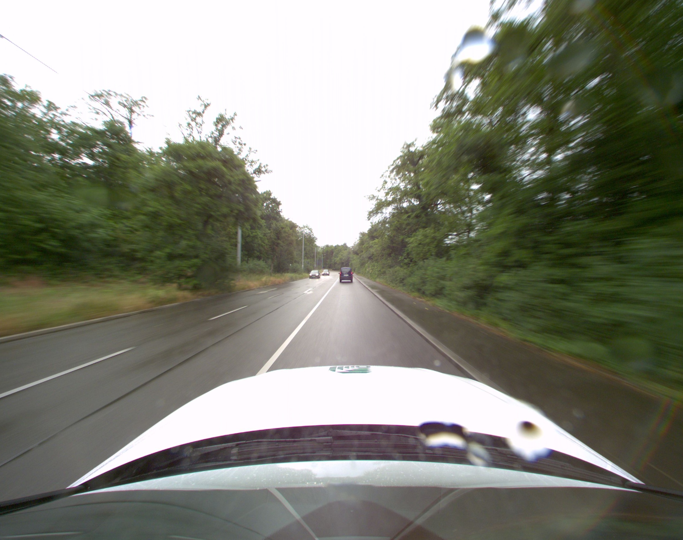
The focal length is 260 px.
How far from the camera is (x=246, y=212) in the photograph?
47.9 ft

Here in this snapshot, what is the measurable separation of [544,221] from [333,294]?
11.7 metres

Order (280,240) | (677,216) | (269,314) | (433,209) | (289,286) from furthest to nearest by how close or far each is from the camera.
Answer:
(280,240) → (289,286) → (433,209) → (269,314) → (677,216)

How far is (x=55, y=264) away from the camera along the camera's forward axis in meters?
13.3

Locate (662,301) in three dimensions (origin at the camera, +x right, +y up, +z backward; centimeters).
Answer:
(386, -39, -312)

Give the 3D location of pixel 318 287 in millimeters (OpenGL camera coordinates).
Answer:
(-2433, -1645, -22720)

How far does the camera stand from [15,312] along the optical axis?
626 centimetres

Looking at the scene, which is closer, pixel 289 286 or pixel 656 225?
pixel 656 225

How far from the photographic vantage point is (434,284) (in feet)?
37.5

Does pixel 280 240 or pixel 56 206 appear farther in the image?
pixel 280 240

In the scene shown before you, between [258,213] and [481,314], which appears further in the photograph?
[258,213]

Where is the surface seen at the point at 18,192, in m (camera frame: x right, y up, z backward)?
(-15.62, 3.60, -12.19)

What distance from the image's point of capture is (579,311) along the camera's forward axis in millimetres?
4576

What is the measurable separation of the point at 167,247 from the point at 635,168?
51.7 ft

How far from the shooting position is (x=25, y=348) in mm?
5321

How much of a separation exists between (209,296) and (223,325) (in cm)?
812

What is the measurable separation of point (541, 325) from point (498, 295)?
1518 millimetres

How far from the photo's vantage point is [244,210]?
13780 millimetres

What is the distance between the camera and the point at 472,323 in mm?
6940

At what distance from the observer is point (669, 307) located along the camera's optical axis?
3.11 meters

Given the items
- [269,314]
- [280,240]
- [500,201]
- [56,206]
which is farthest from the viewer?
[280,240]

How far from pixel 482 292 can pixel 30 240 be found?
65.9ft

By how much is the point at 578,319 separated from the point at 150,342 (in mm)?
8537
